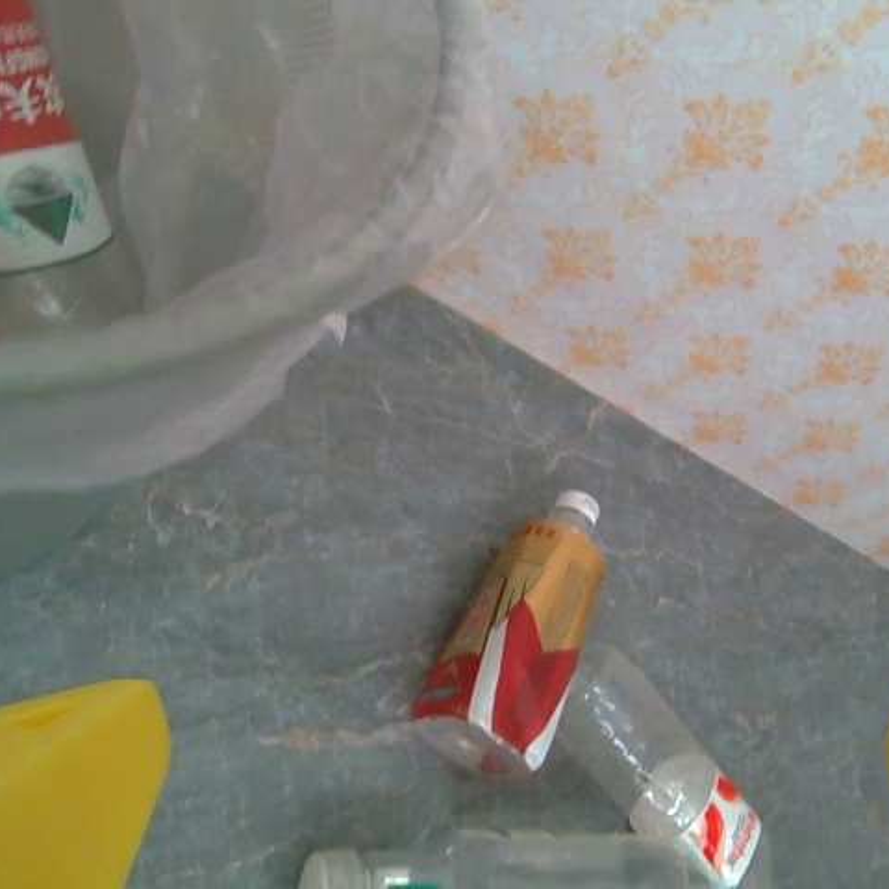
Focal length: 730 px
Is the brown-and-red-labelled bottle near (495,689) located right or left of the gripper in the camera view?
left
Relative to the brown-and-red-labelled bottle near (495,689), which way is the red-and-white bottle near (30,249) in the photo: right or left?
left
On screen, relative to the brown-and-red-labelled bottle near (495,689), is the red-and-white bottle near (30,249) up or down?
up
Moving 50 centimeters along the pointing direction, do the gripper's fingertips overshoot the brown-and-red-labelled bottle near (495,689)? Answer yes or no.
Yes.
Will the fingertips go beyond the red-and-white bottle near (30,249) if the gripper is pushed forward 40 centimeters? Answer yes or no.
Yes.
